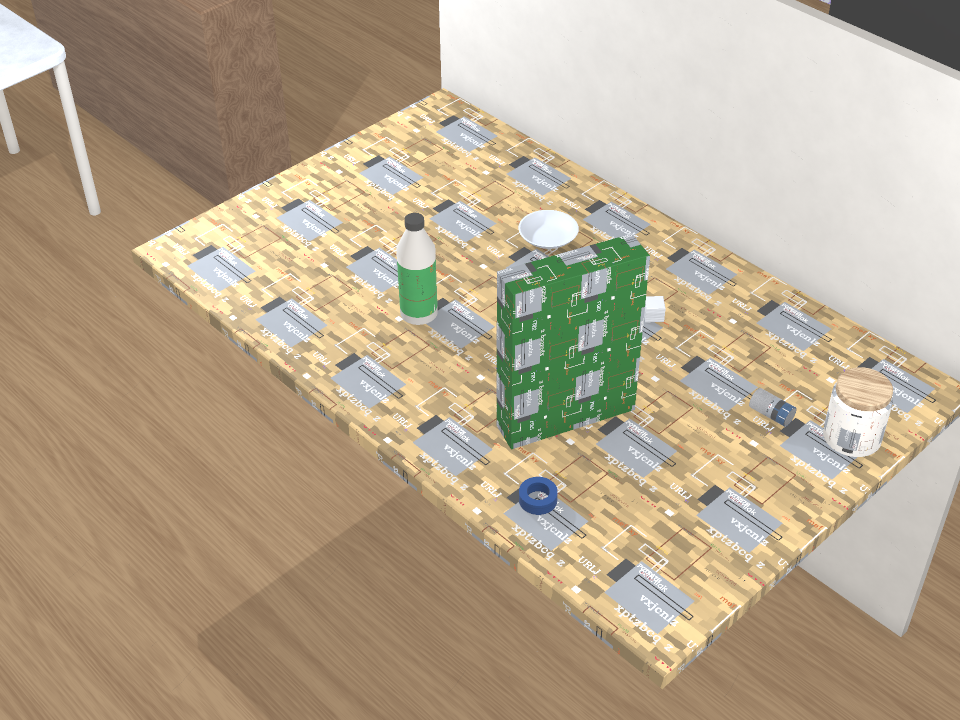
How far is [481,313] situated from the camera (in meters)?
2.218

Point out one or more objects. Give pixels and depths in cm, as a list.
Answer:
- jar (858, 412): 192.2 cm

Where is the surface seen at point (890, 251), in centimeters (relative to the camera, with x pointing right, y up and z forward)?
(61.9, 16.4, 207.8)

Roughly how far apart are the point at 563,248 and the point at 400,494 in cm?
69.6

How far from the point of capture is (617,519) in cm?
190.3

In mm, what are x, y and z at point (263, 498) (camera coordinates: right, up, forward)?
(-434, -277, 2760)

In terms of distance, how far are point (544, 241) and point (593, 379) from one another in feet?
1.447

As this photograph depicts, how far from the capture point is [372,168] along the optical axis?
251.0 centimetres

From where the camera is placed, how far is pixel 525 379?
1.913 m

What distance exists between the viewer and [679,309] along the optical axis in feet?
7.289

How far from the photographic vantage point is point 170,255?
233.2 cm

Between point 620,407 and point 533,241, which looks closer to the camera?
point 620,407

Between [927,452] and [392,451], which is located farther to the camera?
[927,452]

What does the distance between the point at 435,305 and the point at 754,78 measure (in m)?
0.606

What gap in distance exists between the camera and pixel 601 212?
2410 millimetres

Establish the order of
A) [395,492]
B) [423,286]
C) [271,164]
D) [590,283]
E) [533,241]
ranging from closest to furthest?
[590,283] < [423,286] < [533,241] < [395,492] < [271,164]

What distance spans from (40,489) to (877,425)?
168.3 centimetres

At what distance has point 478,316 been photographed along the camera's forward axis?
221.3cm
